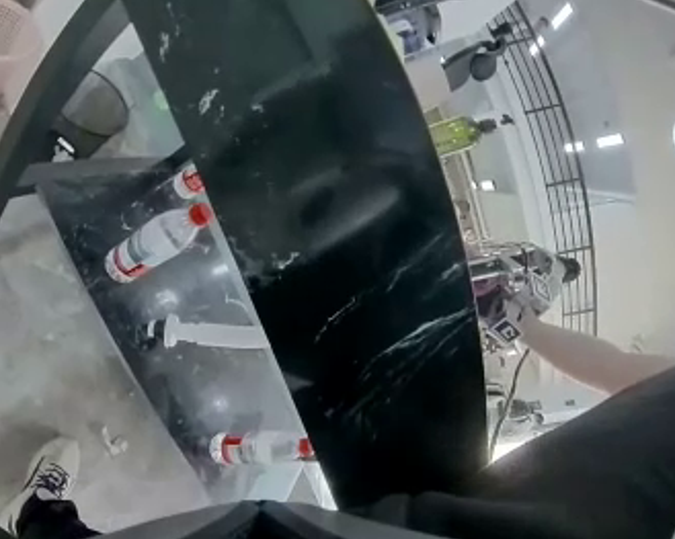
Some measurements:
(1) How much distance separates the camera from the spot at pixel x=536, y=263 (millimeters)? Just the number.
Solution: 579
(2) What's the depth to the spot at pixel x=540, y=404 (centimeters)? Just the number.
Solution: 475
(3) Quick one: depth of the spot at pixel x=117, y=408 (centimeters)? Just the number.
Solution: 65
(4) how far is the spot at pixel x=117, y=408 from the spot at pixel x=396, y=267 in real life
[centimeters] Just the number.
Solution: 86
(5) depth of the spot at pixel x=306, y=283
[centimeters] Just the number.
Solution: 21
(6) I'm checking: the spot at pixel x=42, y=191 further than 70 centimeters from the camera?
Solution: No
